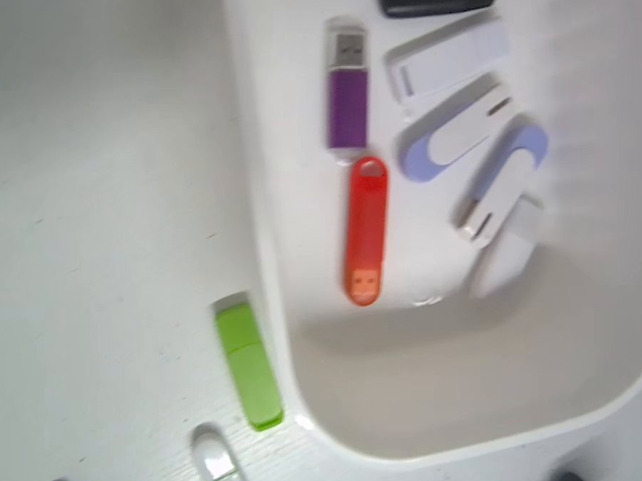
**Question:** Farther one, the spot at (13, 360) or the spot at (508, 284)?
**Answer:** the spot at (508, 284)

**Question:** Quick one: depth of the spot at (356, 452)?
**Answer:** around 17.5 cm

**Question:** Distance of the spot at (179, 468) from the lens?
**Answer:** around 22.4 cm

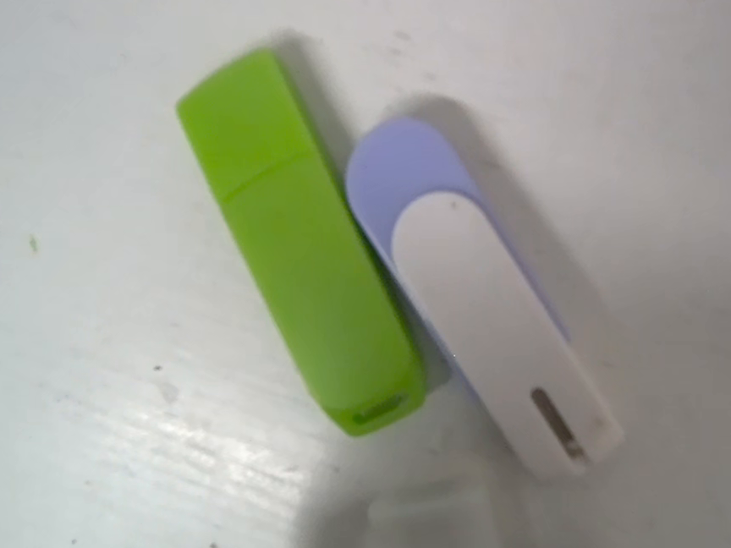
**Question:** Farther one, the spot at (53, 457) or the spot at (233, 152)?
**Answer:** the spot at (53, 457)

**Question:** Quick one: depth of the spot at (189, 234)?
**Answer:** around 10.2 cm

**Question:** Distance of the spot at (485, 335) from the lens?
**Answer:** around 8.5 cm

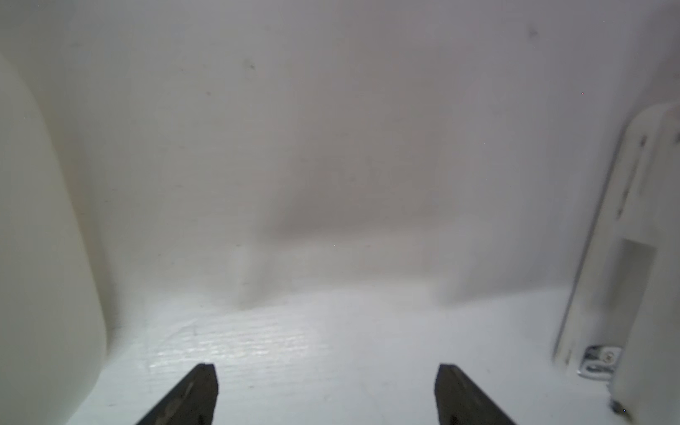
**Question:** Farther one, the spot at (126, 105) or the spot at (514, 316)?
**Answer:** the spot at (514, 316)

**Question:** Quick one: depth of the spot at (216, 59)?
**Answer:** around 9.1 cm

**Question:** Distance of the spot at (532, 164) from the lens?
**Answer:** around 10.9 cm

